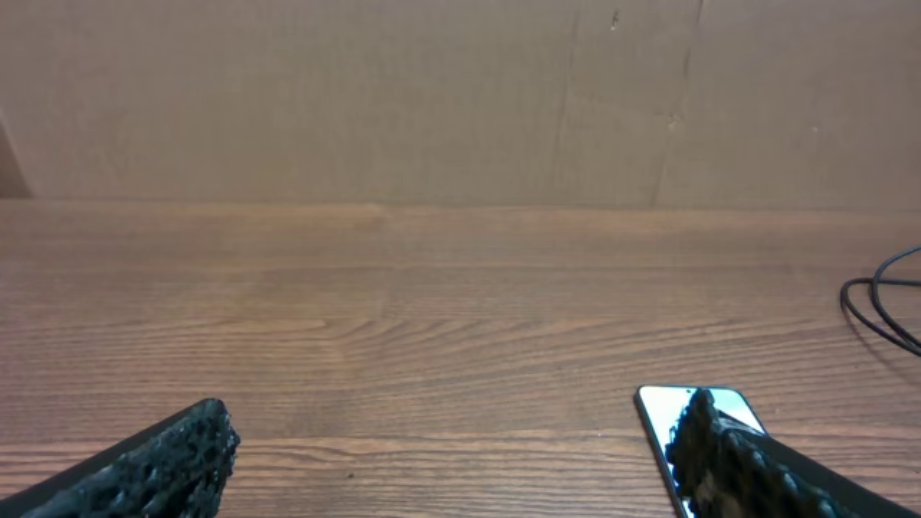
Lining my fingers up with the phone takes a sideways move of 13.8 cm to the right.
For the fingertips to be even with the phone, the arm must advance 17.7 cm.
